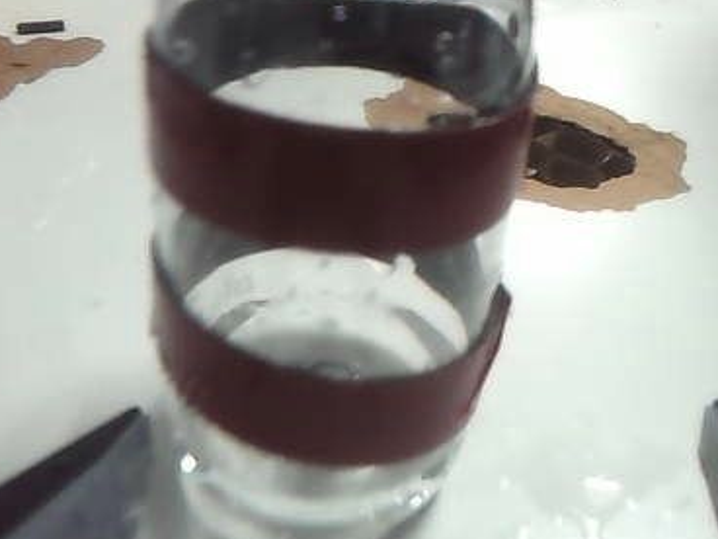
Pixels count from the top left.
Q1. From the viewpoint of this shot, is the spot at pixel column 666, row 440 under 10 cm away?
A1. no

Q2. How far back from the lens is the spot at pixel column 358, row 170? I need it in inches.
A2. approximately 5 in

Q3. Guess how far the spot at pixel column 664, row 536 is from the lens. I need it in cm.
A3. approximately 19 cm

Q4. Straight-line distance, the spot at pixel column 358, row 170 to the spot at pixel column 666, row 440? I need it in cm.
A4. approximately 13 cm

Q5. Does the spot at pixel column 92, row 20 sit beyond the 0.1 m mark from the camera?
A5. yes

